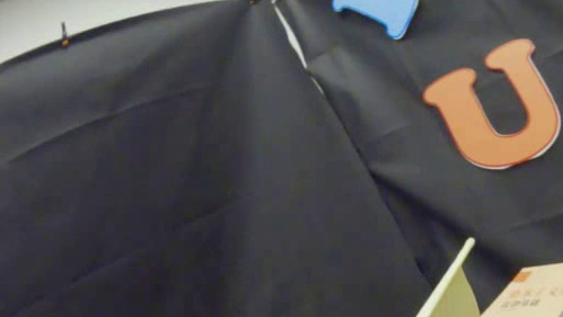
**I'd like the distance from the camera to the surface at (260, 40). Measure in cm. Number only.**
115.2

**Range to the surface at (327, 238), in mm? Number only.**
961

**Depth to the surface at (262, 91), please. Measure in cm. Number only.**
108.1

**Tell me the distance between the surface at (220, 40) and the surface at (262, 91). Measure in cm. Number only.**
26.6

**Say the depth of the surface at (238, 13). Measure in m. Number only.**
1.164

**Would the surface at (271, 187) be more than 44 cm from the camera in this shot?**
yep

